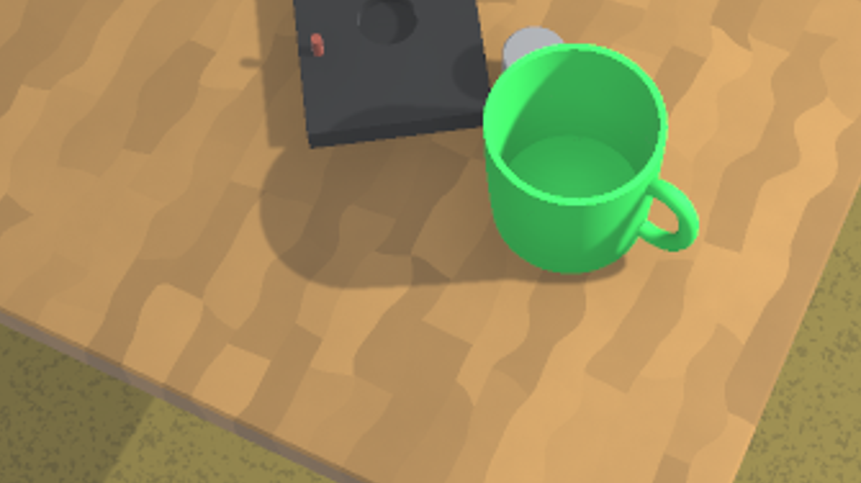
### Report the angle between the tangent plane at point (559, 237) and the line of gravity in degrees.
2

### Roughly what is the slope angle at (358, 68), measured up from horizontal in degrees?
0

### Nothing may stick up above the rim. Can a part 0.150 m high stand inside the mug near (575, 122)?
nope

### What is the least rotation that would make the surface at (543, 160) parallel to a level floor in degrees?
0

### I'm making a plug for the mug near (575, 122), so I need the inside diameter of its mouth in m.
0.084

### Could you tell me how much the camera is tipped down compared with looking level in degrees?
66

